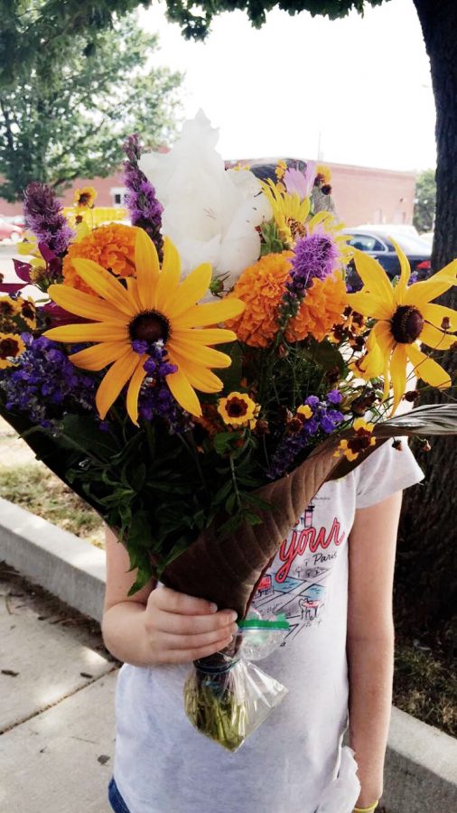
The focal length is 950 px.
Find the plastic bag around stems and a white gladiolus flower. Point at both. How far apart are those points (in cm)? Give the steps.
Plastic bag around stems: pixel (235, 685), depth ~ 87.1 cm
White gladiolus flower: pixel (208, 202), depth ~ 66.5 cm
Offset across the image ~ 39.9 cm
Depth offset = 87.1 - 66.5 = 20.6 cm
Total distance = sqrt(offset across the image**2 + depth offset**2) = sqrt(39.9**2 + 20.6**2) = 44.9 cm
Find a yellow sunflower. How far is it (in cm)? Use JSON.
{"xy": [147, 324], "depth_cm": 60.6}
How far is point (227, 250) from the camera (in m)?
0.65
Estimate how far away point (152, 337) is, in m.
0.60
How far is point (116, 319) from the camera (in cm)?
60.6
